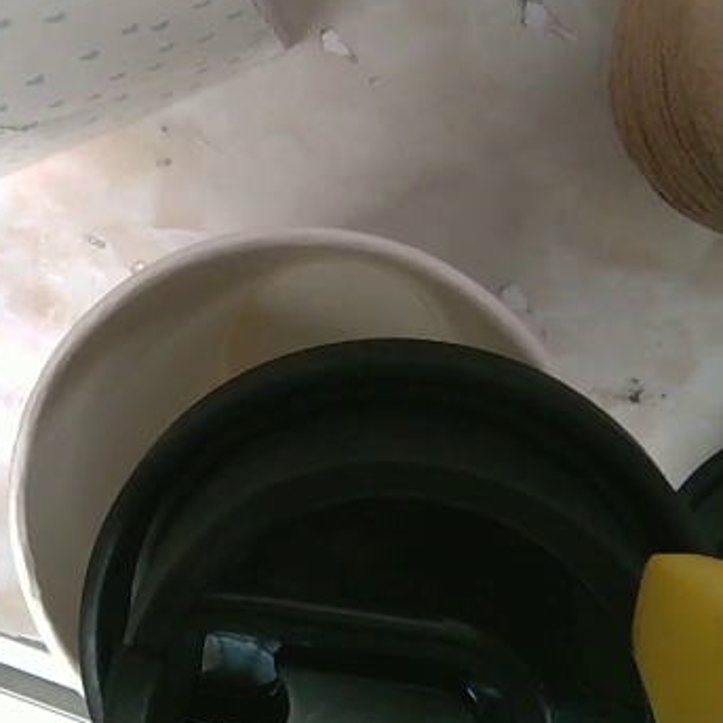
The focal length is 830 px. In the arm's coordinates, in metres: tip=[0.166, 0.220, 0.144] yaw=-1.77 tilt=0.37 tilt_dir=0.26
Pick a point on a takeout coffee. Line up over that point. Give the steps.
Takeout coffee: pixel (380, 466)
Going straight down, the gripper lands at: (290, 565)
Error right in the image ≈ 0.011 m
Error up in the image ≈ 0.013 m
Image right, in the arm's axes = (cos(yaw), sin(yaw)) = (cos(-1.77), sin(-1.77)) = (-0.198, -0.980)
Image up, in the arm's axes = (-sin(yaw), cos(yaw)) = (0.980, -0.198)
Move = error right * image right + error up * image up = 0.011 * (-0.198, -0.980) + 0.013 * (0.980, -0.198) = (0.011, -0.013) m
Goal = tip + move = (0.166, 0.220) + (0.011, -0.013) = (0.177, 0.207) m
Length of the move = sqrt(0.011^2 + (-0.013)^2) = 0.017 m
Lined up before moving (within 0.02 m)? 0.017 < 0.02, so yes
